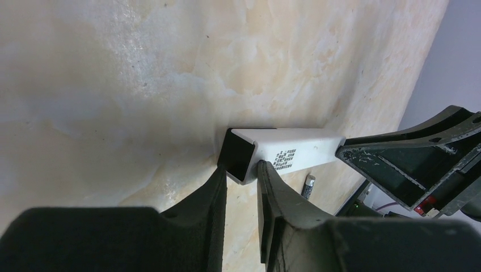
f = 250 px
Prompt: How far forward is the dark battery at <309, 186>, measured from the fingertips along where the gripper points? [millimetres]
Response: 59

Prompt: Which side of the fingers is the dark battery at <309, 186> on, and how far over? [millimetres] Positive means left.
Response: -76

